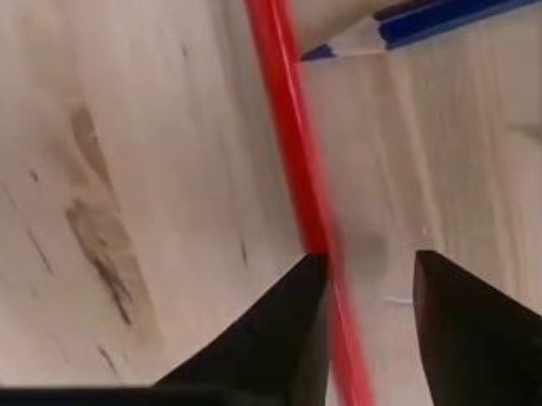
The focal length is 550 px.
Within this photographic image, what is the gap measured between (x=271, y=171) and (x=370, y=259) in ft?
0.094

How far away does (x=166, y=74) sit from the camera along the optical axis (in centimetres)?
11.0

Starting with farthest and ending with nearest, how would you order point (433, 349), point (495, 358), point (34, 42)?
1. point (34, 42)
2. point (433, 349)
3. point (495, 358)

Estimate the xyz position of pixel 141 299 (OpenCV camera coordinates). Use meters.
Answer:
(-0.029, 0.022, 0.130)

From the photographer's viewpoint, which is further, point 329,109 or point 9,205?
point 9,205

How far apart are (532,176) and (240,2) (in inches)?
2.63

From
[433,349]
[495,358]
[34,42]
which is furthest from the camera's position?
[34,42]

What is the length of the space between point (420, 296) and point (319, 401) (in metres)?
0.027

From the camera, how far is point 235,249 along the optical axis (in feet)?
0.398

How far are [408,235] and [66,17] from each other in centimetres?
8.2

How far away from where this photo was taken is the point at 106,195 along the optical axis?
0.400 feet

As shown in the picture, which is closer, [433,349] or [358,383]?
[433,349]

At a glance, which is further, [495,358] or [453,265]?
[453,265]

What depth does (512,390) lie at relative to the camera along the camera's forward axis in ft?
0.202

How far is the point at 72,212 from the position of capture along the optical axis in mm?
125

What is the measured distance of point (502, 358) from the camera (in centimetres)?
6.4

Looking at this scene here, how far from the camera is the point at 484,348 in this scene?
0.227ft

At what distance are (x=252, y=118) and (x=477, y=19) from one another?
4.7 cm

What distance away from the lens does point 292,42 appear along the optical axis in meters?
0.103

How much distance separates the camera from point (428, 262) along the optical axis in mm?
97

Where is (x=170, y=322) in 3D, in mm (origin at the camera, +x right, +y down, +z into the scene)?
(-23, 28, 131)

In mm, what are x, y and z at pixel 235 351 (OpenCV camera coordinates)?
(-4, 18, 66)

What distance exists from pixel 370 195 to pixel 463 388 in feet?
0.149
